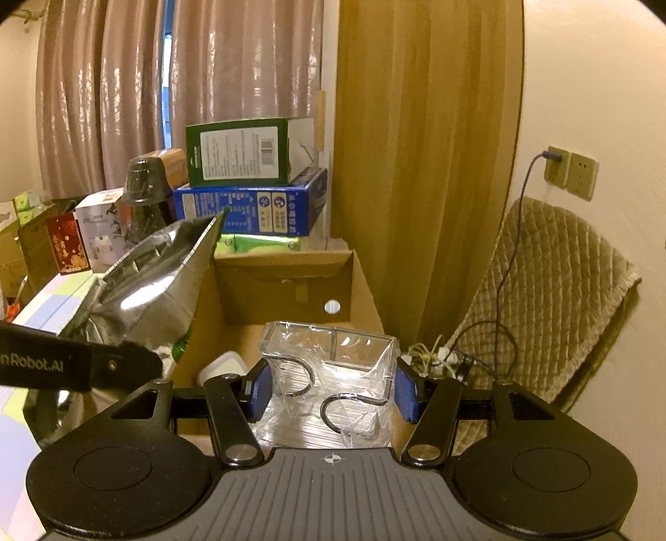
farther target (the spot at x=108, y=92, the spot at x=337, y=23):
the spot at x=108, y=92
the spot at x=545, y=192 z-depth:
23.4 in
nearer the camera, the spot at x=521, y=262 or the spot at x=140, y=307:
the spot at x=140, y=307
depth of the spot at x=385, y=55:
21.9 in
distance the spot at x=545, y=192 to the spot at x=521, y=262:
7.3 in
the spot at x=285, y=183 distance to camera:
20.5 in
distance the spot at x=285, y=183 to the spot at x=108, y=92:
59.3 in
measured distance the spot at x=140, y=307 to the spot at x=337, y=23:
28.6 in
